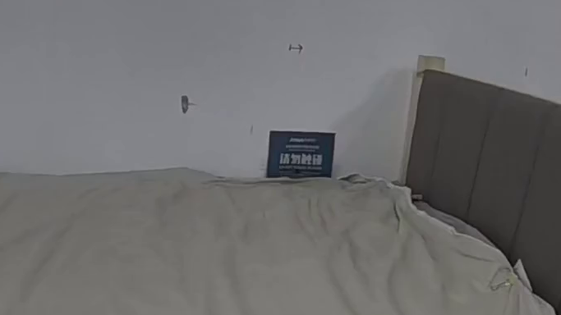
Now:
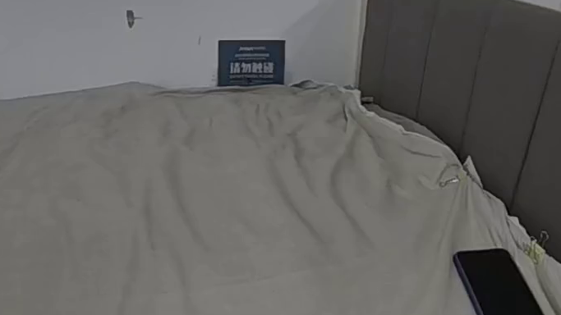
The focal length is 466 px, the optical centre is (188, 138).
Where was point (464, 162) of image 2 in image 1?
[514, 266]
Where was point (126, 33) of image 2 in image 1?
[178, 118]
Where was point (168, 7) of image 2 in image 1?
[223, 95]
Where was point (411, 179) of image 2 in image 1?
[464, 283]
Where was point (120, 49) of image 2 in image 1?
[170, 133]
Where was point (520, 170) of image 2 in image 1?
out of view
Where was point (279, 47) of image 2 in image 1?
[329, 139]
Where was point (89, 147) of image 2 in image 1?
[144, 236]
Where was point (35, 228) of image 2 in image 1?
out of view
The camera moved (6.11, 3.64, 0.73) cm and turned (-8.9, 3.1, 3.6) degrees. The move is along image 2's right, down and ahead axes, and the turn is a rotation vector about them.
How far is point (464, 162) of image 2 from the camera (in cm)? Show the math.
Match in image 1: (514, 266)
Lens distortion: too large to triangulate
Depth ≈ 67.0 cm
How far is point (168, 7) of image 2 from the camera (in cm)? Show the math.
Match in image 1: (223, 95)
Lens distortion: small
Without the rotation = (223, 95) rotated by (8.9, -3.1, -3.6) degrees = (193, 19)
Parallax in x = 193 - 168 = 25 px
Pixels from centre = 193 - 188 = 5 px
Depth = (focal length · move right - pixels from centre · move ahead) / parallax = (466 · 6.11 - 5 · 0.73) / 25 = (2847.26 - 3.65) / 25 = 2843.61 / 25 = 113.7 cm
